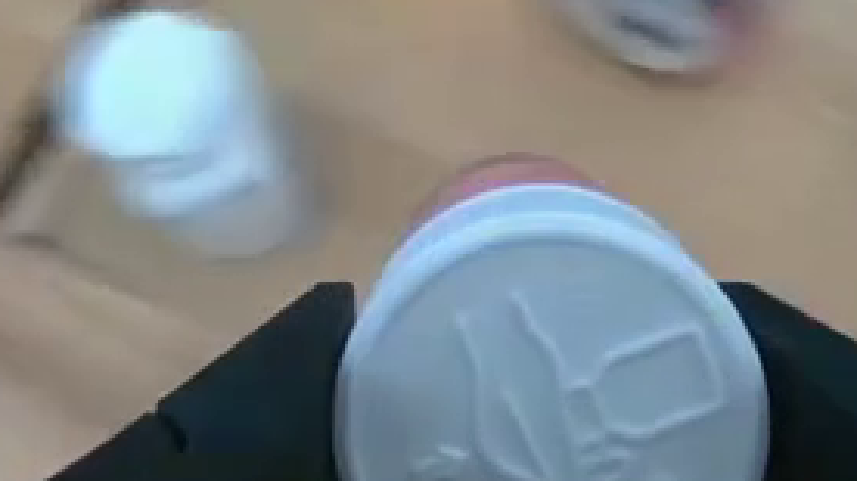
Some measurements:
quick one: does the white cap seen at 551,436 move right or left to get to the white bottle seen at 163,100? Return JSON. Answer: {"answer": "left"}
From what you can see on screen, is the white bottle up or down from the white cap seen at 551,436? Return JSON. Answer: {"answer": "up"}
Relative to the white bottle, is the white cap seen at 551,436 farther from or closer to the camera? Return JSON. Answer: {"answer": "closer"}
Is the white bottle less broad than 3 inches? Return JSON. Answer: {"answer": true}
